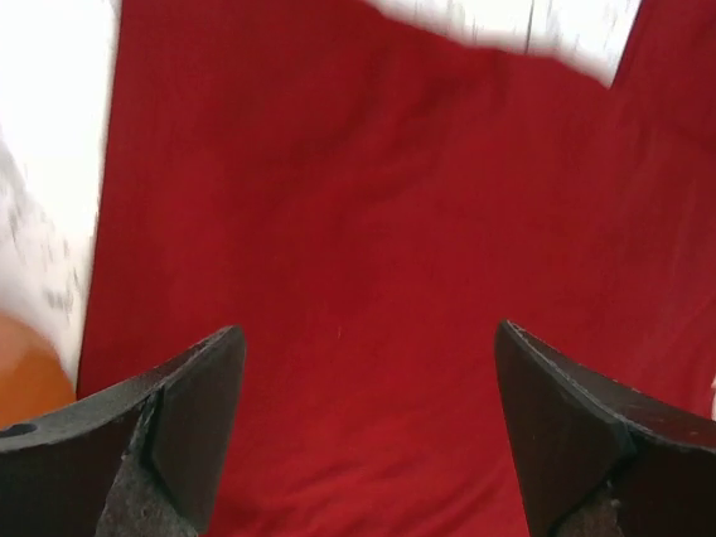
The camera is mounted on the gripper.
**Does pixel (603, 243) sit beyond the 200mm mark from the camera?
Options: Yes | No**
Yes

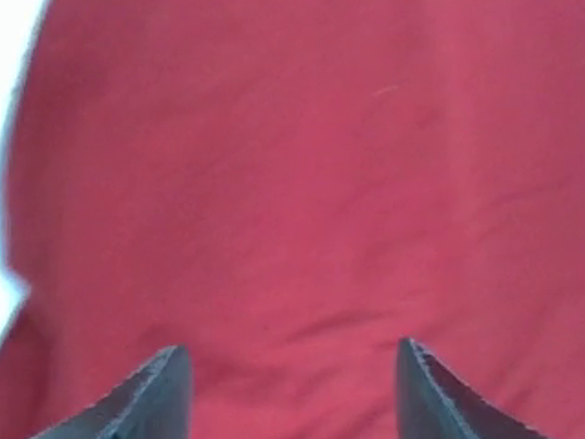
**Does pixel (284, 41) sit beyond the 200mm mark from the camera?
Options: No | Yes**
Yes

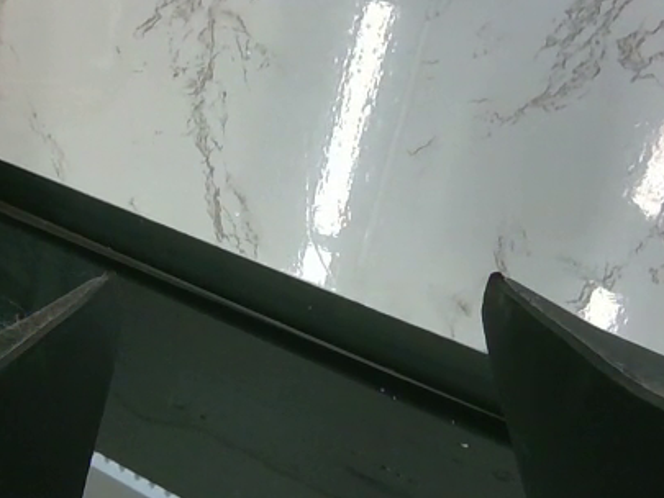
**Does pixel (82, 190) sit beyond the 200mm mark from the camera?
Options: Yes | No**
Yes

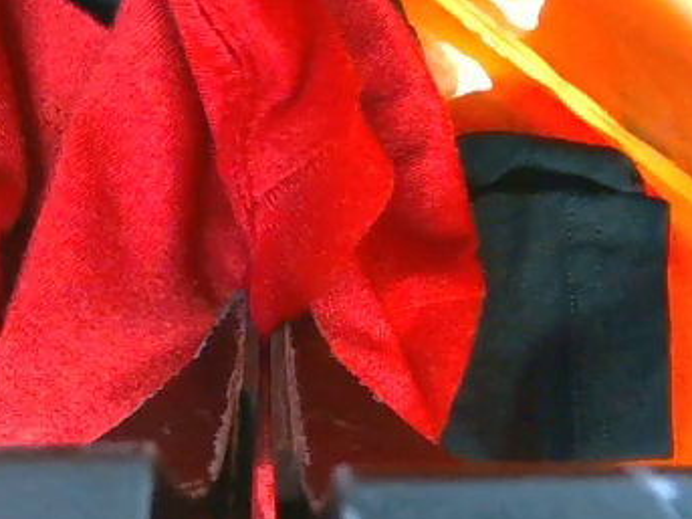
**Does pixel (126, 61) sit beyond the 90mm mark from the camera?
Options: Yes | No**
Yes

